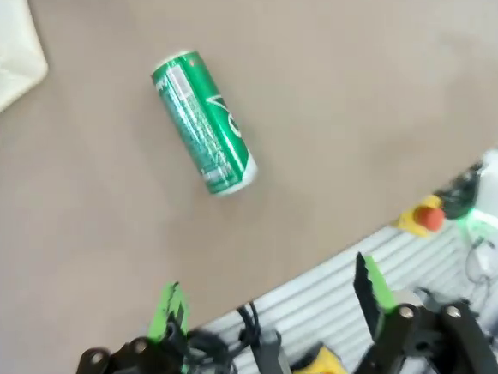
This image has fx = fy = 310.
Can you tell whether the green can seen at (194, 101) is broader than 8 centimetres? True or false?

false

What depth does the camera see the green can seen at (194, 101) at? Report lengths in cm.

25.9 centimetres

